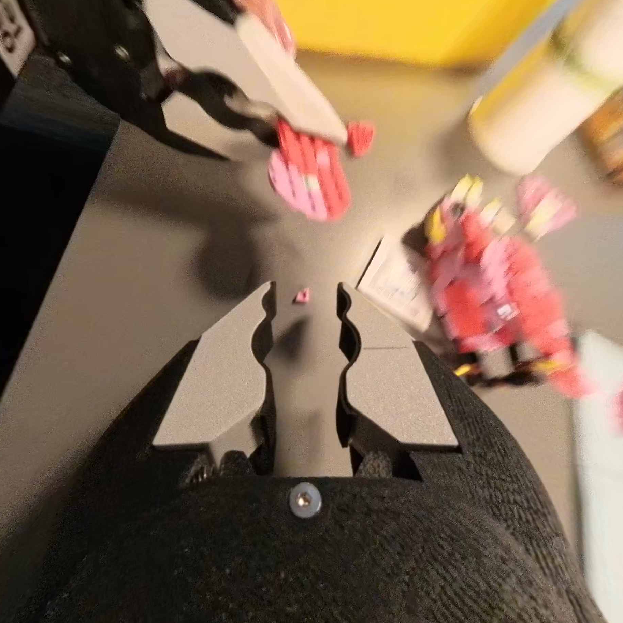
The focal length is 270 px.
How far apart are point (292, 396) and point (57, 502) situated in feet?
0.352

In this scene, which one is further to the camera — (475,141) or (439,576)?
(475,141)

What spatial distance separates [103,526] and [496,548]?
0.068 metres

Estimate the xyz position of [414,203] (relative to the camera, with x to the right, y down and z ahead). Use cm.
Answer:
(8.2, -8.7, 21.9)

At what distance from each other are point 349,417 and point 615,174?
44.7 centimetres

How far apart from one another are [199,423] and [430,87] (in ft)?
1.170

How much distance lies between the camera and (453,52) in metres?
0.286

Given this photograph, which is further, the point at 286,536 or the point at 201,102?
the point at 201,102

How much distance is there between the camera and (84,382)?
12.8 centimetres

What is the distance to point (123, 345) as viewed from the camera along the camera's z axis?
0.137 m

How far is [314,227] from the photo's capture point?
0.616 feet

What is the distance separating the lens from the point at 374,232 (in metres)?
0.200

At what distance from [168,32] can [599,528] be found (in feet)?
1.176

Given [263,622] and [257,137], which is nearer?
[263,622]

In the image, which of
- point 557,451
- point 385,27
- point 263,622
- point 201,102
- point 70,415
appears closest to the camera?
point 263,622

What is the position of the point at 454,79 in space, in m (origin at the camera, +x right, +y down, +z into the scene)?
(0.150, -0.245, 0.289)

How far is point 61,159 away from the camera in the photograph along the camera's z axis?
241 mm

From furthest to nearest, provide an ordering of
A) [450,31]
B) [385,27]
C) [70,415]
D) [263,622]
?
[450,31] → [385,27] → [70,415] → [263,622]

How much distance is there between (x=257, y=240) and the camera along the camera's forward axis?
0.174 m

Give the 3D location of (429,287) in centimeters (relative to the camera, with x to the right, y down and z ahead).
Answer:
(8.2, -1.8, 19.4)

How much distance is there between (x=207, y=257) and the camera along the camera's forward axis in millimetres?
162

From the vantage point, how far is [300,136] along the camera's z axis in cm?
14.2

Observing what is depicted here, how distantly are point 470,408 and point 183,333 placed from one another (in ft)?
0.436
